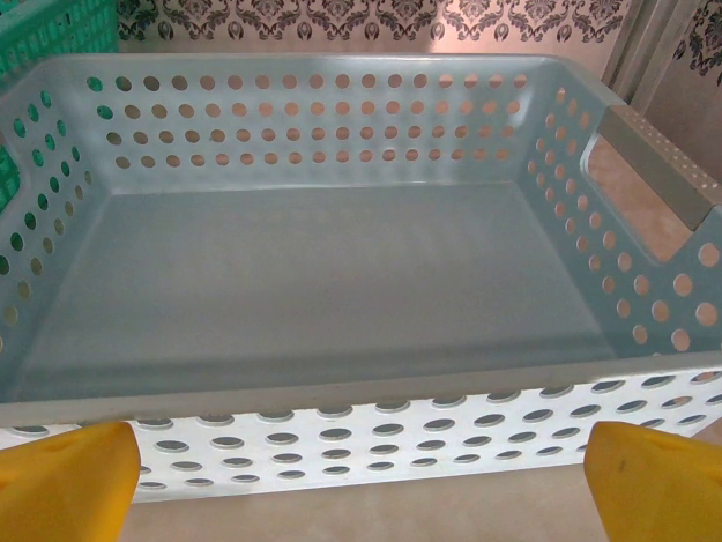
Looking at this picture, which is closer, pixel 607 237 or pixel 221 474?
pixel 221 474

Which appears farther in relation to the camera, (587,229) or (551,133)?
(551,133)

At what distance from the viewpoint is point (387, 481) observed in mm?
165

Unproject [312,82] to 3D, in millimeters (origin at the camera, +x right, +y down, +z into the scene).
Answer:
(-27, -105, 254)

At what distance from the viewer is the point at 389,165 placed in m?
0.294

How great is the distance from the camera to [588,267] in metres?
0.232

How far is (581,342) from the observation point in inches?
8.42

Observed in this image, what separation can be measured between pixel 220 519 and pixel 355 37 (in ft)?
1.279

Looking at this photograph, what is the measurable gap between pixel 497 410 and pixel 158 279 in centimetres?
18.4

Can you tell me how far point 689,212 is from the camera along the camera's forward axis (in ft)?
0.572

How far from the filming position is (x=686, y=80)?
15.20 inches

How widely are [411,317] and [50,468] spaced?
6.68 inches

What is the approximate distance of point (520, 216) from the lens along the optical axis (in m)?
0.282

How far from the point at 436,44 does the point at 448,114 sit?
0.594 feet

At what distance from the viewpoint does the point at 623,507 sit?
0.082 metres

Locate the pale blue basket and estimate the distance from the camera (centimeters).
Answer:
(339, 120), 27.1 centimeters

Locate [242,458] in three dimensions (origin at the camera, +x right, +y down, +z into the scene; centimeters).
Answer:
(-3.5, 5.5, 13.2)

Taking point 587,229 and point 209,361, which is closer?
point 209,361
